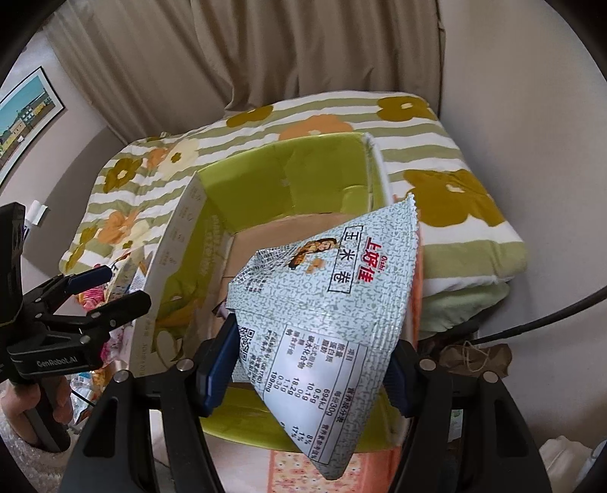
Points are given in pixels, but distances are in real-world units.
### Work out how far the spot at 200,104 is from the spot at 452,112.
142.3 cm

### Distance of the spot at 227,445 from camera < 40 cm? Write 1 for yes and 0 for no.
1

### Of the two, the spot at 145,110 and the spot at 492,282, which is closest to the camera?
The spot at 492,282

### depth of the spot at 452,112
78.3 cm

### Estimate depth: the spot at 200,104.
110.3 cm

### I'm trying to tell which is farther from the camera, the spot at 356,179 or the spot at 367,283.
The spot at 356,179

### Could you work out the distance between the spot at 492,282 and the spot at 367,283?
44.4 cm

### Say how far the spot at 227,445 is from the spot at 145,110.
187.9 cm

